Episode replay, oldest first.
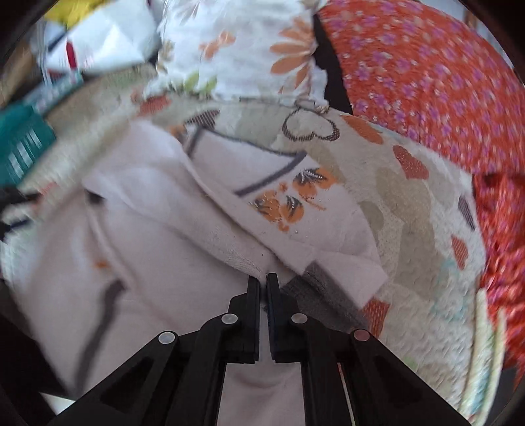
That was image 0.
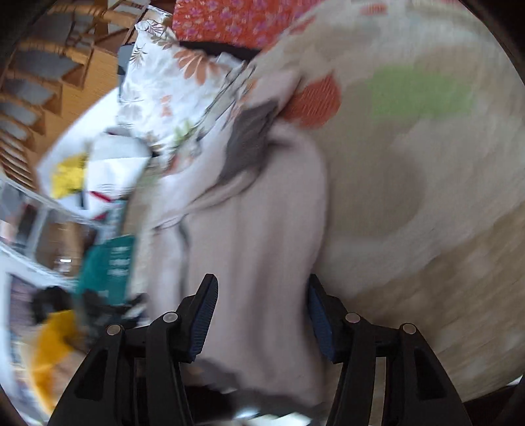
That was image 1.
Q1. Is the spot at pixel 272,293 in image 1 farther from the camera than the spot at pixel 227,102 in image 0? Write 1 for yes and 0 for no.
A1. 0

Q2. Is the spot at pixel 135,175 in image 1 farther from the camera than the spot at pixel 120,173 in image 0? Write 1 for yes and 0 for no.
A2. 1

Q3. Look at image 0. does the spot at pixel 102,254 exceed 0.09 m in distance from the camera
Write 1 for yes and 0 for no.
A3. 1

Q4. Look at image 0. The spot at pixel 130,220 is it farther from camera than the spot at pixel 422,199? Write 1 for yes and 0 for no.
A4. 0

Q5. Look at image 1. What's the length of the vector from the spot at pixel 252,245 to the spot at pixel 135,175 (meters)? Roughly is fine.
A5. 0.89 m

